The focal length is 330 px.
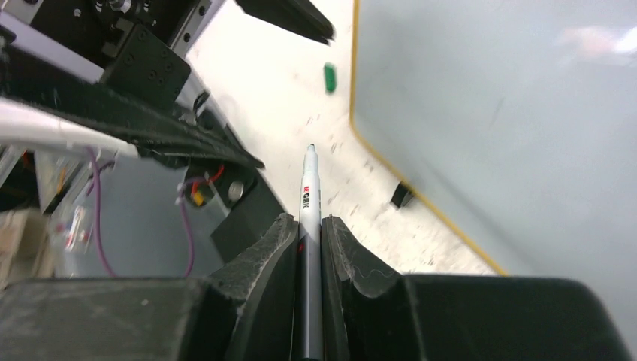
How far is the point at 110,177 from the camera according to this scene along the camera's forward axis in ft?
2.42

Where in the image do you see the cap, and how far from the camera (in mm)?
[330,77], 458 mm

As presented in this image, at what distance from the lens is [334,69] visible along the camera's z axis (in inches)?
18.32

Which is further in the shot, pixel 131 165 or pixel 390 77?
pixel 131 165

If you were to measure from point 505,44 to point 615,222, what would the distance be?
121mm

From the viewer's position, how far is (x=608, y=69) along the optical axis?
0.16 metres

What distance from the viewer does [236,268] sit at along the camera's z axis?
81 mm

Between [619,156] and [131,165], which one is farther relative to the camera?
[131,165]

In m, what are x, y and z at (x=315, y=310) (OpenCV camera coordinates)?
(0.000, 0.041, 0.103)

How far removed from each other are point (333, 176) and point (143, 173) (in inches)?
17.65

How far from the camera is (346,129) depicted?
434 millimetres

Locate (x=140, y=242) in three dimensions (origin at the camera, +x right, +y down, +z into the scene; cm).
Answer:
(-34.0, 12.1, 62.5)

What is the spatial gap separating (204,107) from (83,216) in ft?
1.44

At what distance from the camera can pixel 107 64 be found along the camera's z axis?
0.17 m

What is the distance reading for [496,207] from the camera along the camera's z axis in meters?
0.26

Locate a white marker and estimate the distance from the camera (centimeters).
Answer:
(309,189), 16.3 centimeters

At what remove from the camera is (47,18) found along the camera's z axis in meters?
0.15

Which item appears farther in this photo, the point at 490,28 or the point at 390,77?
the point at 390,77

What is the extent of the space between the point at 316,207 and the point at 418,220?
0.24 m
